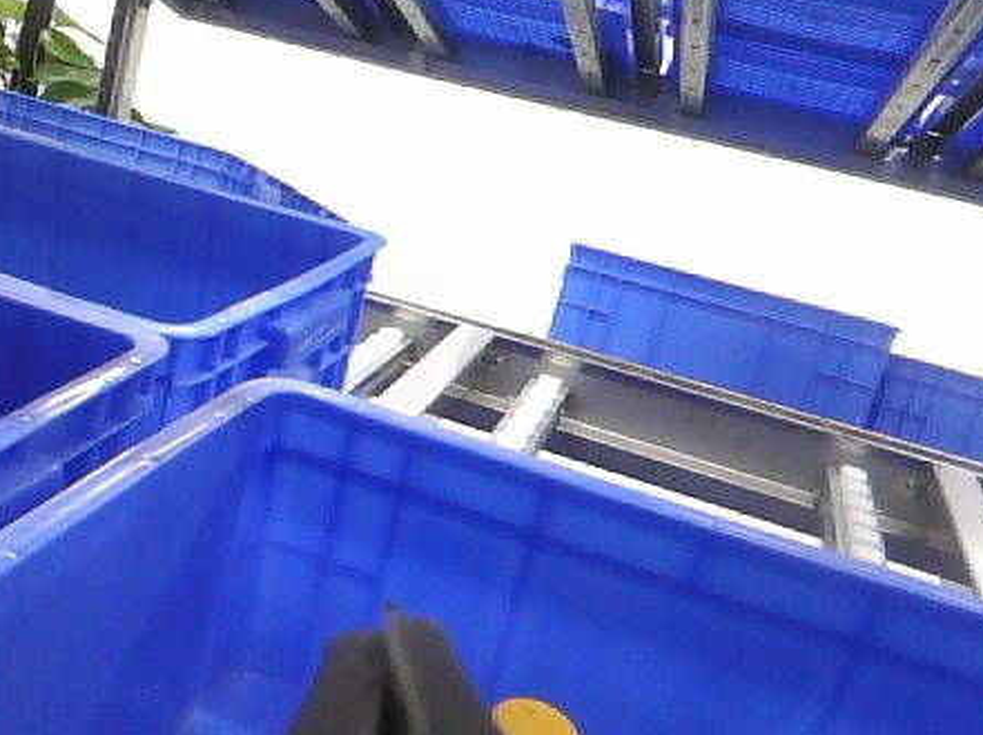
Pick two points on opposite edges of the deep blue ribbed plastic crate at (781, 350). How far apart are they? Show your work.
True size ≈ 35.4 cm
Edge pixels: (562, 294), (881, 377)
Apparent size = sqrt((881 - 562)^2 + (377 - 294)^2) = 330 px
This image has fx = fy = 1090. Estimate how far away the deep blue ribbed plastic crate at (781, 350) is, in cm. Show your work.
Depth = focal length * true size / apparent size = 1090 * 35.4 / 330 = 116.9 cm
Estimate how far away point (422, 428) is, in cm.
47.2
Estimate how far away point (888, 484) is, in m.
0.967
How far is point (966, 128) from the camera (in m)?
1.346
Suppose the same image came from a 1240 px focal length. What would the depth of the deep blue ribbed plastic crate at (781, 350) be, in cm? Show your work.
Depth = focal length * true size / apparent size = 1240 * 35.4 / 330 = 133.0 cm
